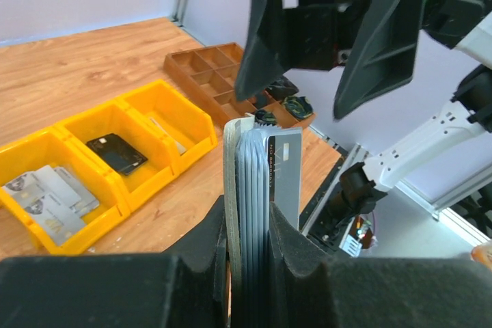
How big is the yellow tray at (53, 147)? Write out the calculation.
Actual size ≈ 36.0 cm
Edges: (10, 212), (213, 126)
Size in pixels = √((213 - 10)² + (212 - 126)²) = 220 px
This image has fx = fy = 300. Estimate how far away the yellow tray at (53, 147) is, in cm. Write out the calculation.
Depth = focal length × actual size / size in pixels = 300 × 36.0 / 220 = 49.1 cm
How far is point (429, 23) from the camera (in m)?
0.27
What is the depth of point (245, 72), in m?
0.21
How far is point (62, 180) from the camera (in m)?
0.47
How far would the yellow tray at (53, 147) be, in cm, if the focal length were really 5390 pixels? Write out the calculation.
Depth = focal length × actual size / size in pixels = 5390 × 36.0 / 220 = 882.0 cm
